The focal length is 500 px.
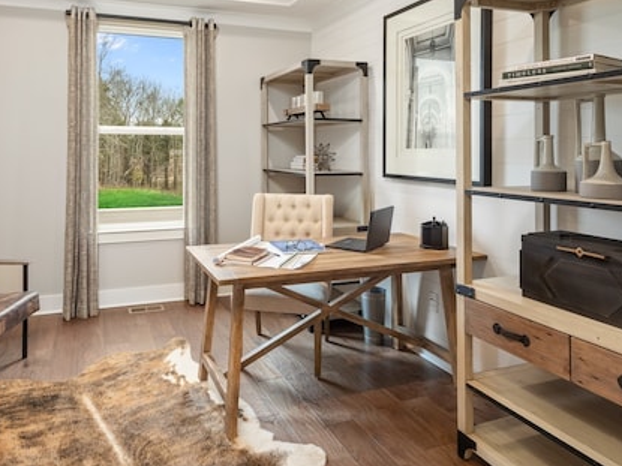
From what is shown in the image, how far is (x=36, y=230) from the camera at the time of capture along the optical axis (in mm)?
3939

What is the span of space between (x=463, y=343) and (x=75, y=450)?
1768mm

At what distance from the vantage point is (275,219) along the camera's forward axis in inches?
144

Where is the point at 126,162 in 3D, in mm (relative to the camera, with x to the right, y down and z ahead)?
(-1686, -643, 4399)

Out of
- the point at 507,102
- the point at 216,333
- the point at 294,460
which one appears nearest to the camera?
the point at 294,460

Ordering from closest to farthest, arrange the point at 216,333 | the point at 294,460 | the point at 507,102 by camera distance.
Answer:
1. the point at 294,460
2. the point at 507,102
3. the point at 216,333

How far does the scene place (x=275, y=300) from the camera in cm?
329

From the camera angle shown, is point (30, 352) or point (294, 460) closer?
point (294, 460)

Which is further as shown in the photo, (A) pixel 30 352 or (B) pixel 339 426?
(A) pixel 30 352

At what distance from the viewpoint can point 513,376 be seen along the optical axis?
2.37 meters

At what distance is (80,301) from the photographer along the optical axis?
3.97m

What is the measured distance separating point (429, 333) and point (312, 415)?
1.20 metres

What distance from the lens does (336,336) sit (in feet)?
12.4

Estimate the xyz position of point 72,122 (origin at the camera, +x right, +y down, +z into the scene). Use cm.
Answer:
(-193, -90, 384)

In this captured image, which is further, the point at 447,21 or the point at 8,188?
the point at 8,188

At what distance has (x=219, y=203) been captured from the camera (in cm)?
459

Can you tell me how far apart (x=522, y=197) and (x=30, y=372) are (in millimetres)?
2846

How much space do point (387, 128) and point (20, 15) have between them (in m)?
3.04

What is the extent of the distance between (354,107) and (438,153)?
3.57 feet

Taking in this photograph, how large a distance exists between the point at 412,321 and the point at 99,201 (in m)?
2.86

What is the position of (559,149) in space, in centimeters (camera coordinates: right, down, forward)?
(117, -41, 257)

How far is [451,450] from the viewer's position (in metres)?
2.38

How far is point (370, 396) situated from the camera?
9.44 ft
